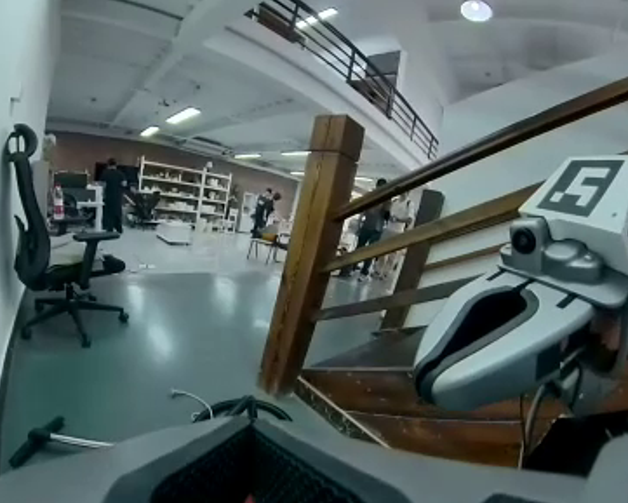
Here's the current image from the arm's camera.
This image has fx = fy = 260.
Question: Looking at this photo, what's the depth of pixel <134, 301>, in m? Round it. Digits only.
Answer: 1.69

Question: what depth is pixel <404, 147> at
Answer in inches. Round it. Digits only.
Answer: 206

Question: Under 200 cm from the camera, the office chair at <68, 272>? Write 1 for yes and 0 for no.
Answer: 1

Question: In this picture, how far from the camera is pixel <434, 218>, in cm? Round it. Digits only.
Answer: 209

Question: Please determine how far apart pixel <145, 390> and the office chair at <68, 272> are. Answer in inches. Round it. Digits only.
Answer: 28

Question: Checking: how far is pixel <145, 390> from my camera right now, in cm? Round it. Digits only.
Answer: 91

